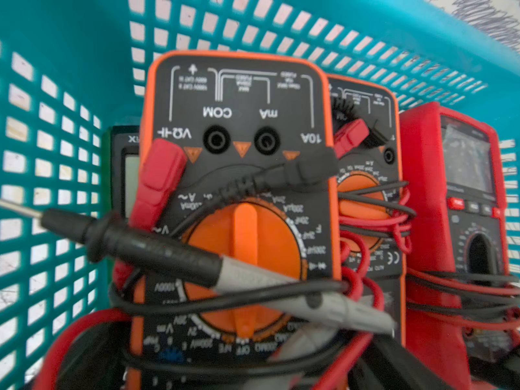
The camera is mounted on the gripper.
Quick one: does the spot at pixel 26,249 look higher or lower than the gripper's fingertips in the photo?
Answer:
higher
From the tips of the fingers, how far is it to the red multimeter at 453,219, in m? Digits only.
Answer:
0.145
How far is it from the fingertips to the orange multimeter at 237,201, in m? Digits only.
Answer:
0.051
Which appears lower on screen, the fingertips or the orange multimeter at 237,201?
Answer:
the fingertips
